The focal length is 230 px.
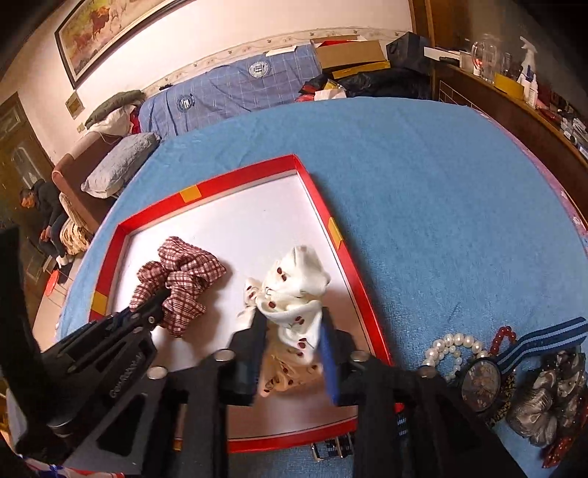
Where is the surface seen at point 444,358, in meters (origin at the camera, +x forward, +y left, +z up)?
(0.122, -0.111, -0.075)

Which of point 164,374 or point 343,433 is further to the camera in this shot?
point 343,433

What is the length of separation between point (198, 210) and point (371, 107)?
37.4 centimetres

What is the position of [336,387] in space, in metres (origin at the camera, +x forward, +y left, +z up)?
(0.068, -0.016, -0.046)

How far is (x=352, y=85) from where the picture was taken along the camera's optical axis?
814mm

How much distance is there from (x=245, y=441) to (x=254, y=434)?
2.2cm

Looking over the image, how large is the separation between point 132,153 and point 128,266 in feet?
4.766

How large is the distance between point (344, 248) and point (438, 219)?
11.8 centimetres

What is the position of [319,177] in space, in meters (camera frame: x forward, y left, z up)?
(0.255, -0.035, 0.090)

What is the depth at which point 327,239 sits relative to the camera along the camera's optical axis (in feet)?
0.635

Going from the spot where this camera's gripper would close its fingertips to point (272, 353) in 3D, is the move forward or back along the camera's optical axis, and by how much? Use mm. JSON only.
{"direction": "back", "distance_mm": 20}

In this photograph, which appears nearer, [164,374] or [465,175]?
[164,374]

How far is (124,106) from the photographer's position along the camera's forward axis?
1167mm

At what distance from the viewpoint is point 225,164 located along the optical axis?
1.051 ft

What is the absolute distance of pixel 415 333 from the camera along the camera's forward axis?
0.139 metres

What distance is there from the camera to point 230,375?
0.072 metres

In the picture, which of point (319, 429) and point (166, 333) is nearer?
point (319, 429)

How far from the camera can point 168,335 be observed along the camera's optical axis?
16.8 centimetres

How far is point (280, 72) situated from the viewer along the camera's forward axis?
1040 millimetres

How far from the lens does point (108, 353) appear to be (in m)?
0.081

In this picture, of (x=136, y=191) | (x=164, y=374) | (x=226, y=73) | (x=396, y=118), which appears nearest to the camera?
(x=164, y=374)

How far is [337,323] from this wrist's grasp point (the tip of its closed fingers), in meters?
0.042

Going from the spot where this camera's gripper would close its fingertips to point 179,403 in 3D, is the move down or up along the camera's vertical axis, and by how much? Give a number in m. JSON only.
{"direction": "down", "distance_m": 0.019}

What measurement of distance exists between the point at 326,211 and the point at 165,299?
146mm

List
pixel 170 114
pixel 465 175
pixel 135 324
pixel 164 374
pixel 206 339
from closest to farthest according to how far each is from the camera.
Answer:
pixel 164 374
pixel 135 324
pixel 206 339
pixel 465 175
pixel 170 114

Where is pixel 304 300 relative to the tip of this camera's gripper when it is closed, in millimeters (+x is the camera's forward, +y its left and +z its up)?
(-16, -6, 13)

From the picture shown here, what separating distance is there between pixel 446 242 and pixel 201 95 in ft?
5.360
